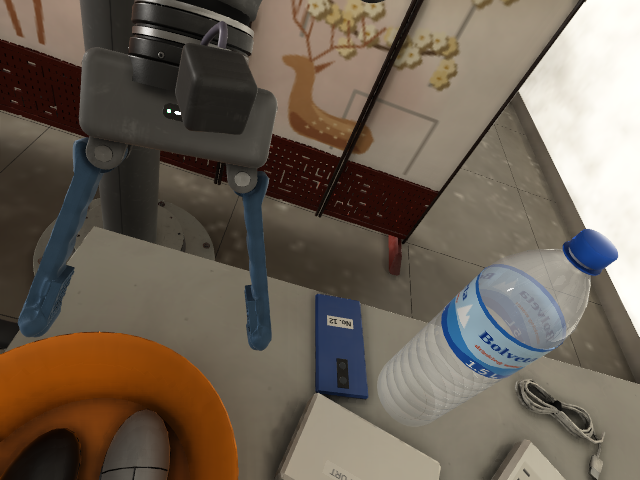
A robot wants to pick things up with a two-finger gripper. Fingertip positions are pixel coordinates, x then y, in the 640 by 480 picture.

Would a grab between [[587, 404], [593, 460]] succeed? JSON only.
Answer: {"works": false, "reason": "off_balance"}

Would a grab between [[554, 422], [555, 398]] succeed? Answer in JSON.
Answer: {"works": true}

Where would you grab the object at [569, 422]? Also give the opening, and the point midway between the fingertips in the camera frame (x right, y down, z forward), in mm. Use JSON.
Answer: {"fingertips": [[569, 437], [571, 401]], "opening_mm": 66, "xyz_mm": [378, 270, 608]}

